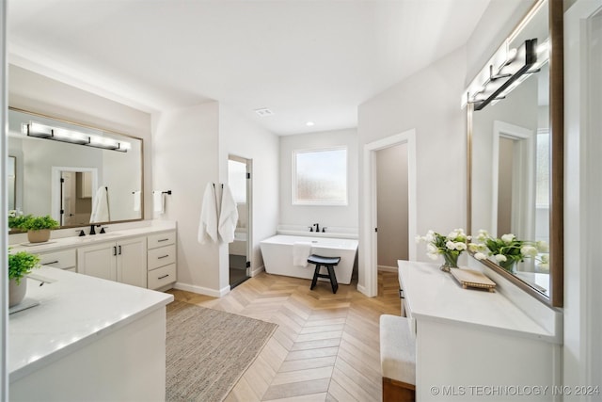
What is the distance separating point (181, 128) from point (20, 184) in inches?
65.9

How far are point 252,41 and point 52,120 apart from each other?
7.60 feet

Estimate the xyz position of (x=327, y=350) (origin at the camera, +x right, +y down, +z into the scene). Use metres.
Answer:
(0.24, 1.32, 1.94)

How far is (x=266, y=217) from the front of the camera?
4.15 meters

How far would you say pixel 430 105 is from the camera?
2.10 m

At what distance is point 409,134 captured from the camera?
2.29 m

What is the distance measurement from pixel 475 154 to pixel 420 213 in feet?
2.36

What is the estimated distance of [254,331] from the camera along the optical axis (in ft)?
7.24

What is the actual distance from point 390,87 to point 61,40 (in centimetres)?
311

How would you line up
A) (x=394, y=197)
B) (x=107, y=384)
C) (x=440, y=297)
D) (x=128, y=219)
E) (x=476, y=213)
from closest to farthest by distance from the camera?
1. (x=107, y=384)
2. (x=440, y=297)
3. (x=476, y=213)
4. (x=128, y=219)
5. (x=394, y=197)

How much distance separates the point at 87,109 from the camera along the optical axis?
2.62 meters

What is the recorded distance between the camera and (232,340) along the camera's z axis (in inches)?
81.8

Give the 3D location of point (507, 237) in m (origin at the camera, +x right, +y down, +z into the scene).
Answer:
(1.17, 0.21, 1.24)

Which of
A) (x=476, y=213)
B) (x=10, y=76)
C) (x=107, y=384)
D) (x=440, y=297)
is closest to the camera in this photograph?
(x=107, y=384)

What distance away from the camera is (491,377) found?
0.96 m

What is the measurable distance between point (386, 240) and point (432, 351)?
3.07 metres

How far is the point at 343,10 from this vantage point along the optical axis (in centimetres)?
152

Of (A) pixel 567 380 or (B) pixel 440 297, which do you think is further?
(B) pixel 440 297

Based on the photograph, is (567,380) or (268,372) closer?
(567,380)

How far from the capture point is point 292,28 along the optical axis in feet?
5.48

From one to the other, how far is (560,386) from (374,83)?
2.66 meters

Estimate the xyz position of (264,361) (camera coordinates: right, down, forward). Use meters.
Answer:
(-0.30, 1.32, 1.81)

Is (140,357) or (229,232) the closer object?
(140,357)
